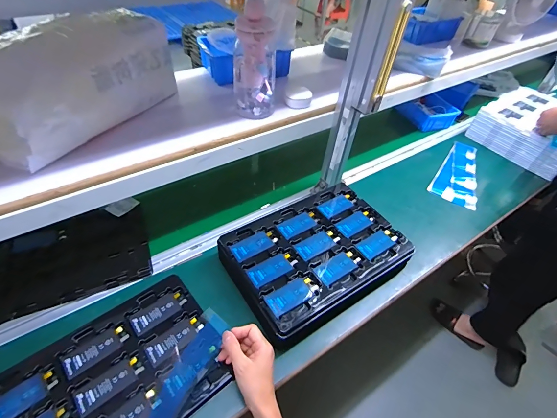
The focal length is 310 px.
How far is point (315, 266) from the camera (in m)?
0.607
